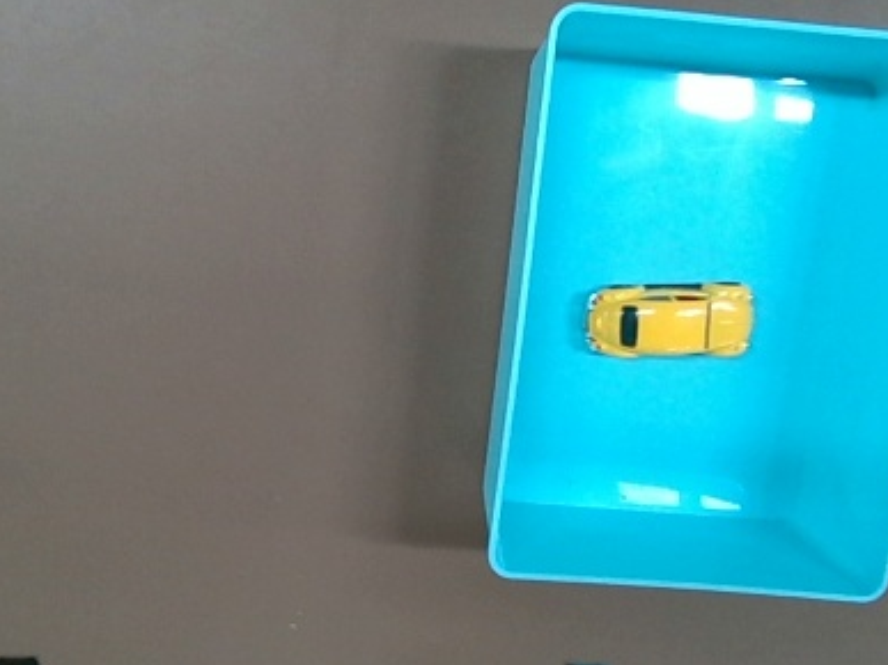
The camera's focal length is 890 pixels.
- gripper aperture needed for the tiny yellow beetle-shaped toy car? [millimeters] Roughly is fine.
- The physical width of the tiny yellow beetle-shaped toy car comes out to 45 mm.
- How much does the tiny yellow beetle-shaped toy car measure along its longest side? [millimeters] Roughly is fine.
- The longest side of the tiny yellow beetle-shaped toy car is approximately 103 mm.
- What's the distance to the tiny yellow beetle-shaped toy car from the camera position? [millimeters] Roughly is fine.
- The tiny yellow beetle-shaped toy car lies at roughly 556 mm from the camera.
